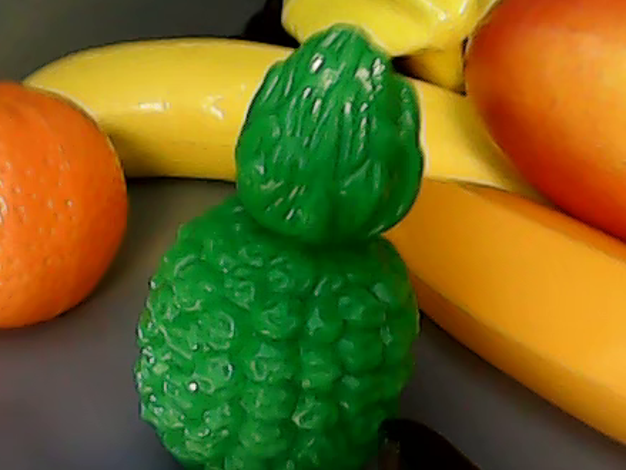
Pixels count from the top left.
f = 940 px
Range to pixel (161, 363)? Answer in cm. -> About 12.8 centimeters.
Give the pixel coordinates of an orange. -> (3, 202)
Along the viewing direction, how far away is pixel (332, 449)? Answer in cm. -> About 12.6 centimeters.
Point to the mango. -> (606, 103)
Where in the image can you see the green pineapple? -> (280, 332)
